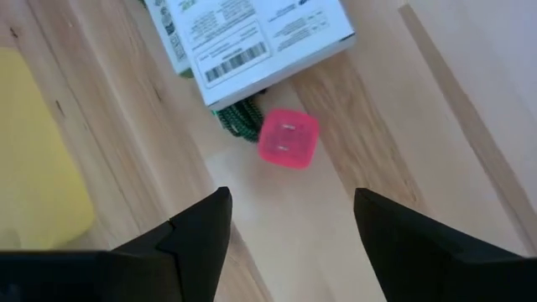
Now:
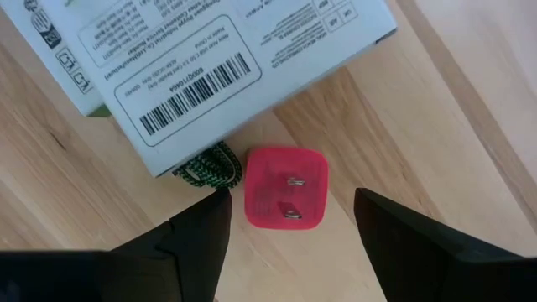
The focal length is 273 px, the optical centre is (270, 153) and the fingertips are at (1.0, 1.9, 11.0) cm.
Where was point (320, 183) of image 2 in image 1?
[312, 137]
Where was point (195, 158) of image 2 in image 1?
[232, 107]
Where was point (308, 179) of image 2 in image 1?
[304, 133]
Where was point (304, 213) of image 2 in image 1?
[299, 155]
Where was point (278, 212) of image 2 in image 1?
[281, 153]
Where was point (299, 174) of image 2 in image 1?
[298, 129]
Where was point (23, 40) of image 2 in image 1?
[155, 30]
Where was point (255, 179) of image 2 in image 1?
[269, 129]
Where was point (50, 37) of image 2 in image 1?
[169, 28]
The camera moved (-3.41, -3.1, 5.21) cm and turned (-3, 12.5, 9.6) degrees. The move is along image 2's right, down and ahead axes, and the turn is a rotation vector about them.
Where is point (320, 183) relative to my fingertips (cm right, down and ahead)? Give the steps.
In image 1: (312, 137)
Lens distortion: small
With the camera's turn undone = (312, 137) rotated by (3, -12.5, -9.6) degrees = (248, 121)
Parallax in x = 248 - 320 = -72 px
Pixels from centre = 248 - 270 = -22 px
Depth = (focal length · move right - pixels from centre · move ahead) / parallax = (273 · (-3.41) - (-22) · 5.21) / (-72) = (-930.93 - (-114.62)) / (-72) = -816.31 / (-72) = 11.3 cm
Right of the camera = (x - centre x) · depth / focal length = (320 - 270) · 11.3 / 273 = 2.1 cm
Down from the camera = (y - centre y) · depth / focal length = (183 - 153) · 11.3 / 273 = 1.2 cm
Offset = (right, down, depth) - fingertips = (2.1, 1.2, 11.3) - (1.0, 1.9, 11.0) = (1.1, -0.7, 0.3) cm
Would the fingertips close on that exact spot? maybe
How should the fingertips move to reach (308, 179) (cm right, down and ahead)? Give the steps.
In image 1: (304, 133)
Lens distortion: small
With the camera's turn undone = (304, 133) rotated by (3, -12.5, -9.6) degrees = (239, 118)
Parallax in x = 239 - 308 = -69 px
Pixels from centre = 239 - 270 = -31 px
Depth = (focal length · move right - pixels from centre · move ahead) / parallax = (273 · (-3.41) - (-31) · 5.21) / (-69) = (-930.93 - (-161.51)) / (-69) = -769.42 / (-69) = 11.2 cm
Right of the camera = (x - centre x) · depth / focal length = (308 - 270) · 11.2 / 273 = 1.6 cm
Down from the camera = (y - centre y) · depth / focal length = (179 - 153) · 11.2 / 273 = 1.1 cm
Offset = (right, down, depth) - fingertips = (1.6, 1.1, 11.2) - (1.0, 1.9, 11.0) = (0.6, -0.8, 0.2) cm
Would the fingertips close on that exact spot? yes
